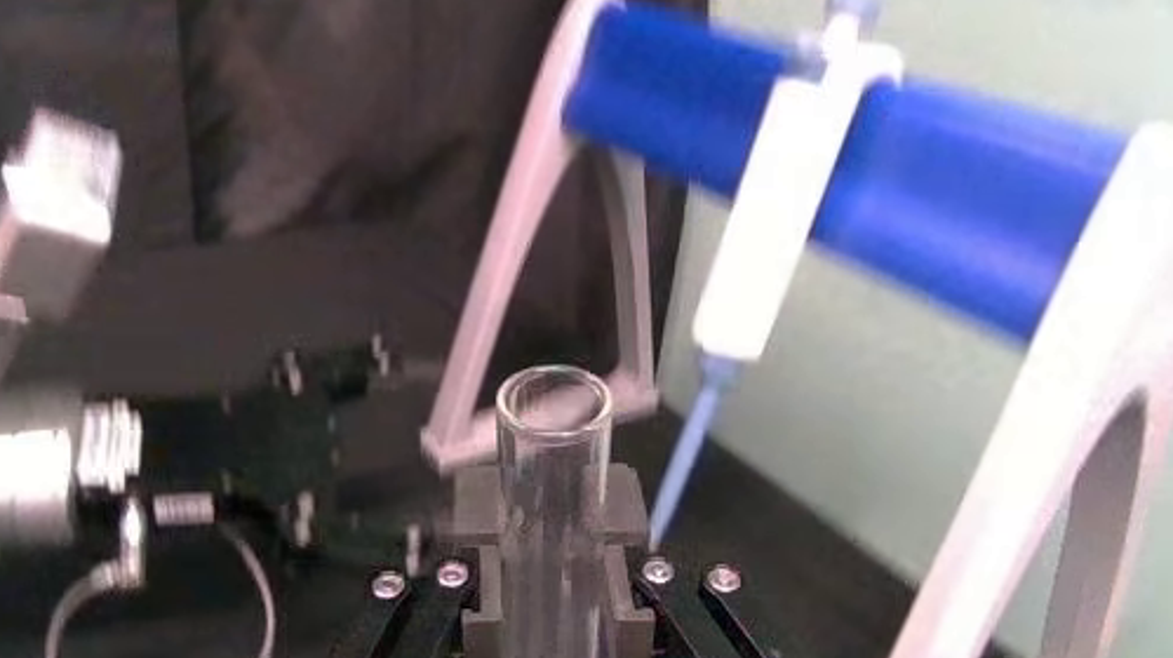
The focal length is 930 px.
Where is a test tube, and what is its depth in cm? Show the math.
Position in the image: (541, 652)
Opposite edges: (504, 525), (600, 525)
Apparent span = 600 - 504 = 96 px
Real span ≈ 1.5 cm
Depth = focal length · real span / apparent span = 930 · 1.5 / 96 = 14.5 cm
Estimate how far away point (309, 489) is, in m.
0.349
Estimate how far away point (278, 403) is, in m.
0.374
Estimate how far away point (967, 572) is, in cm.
29.1
